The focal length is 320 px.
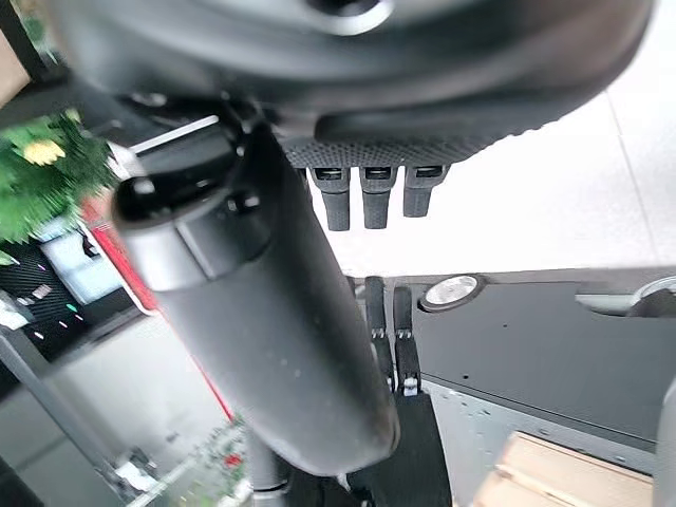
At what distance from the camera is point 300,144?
0.072 meters

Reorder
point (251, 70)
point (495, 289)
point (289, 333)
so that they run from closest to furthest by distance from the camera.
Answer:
point (251, 70), point (289, 333), point (495, 289)

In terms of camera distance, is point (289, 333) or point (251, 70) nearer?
point (251, 70)

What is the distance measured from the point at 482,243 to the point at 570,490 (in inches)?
21.92

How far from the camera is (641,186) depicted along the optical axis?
0.552 m

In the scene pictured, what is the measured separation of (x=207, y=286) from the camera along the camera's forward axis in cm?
5.9

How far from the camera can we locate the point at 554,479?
0.408 m

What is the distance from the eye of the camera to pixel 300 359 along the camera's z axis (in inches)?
2.78

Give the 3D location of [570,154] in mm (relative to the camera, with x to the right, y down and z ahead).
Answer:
(447, -207, 605)

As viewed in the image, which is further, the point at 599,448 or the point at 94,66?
the point at 599,448

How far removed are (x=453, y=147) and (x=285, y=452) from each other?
0.086m

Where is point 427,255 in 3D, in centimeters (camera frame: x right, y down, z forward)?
(28.2, -2.5, 98.8)

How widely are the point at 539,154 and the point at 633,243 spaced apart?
241mm

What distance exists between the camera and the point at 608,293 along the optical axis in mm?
600

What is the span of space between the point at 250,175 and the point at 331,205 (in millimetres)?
105

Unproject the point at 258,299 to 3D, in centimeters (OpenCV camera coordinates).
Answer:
(-1.5, 0.7, 6.2)

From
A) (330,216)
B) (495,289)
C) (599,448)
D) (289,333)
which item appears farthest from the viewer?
(495,289)

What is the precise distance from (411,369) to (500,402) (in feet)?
1.097

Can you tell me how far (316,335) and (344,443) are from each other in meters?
0.032

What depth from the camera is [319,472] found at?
0.087 metres

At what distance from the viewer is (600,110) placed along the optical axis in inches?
21.44

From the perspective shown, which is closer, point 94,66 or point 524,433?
point 94,66

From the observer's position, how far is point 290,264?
2.55 inches
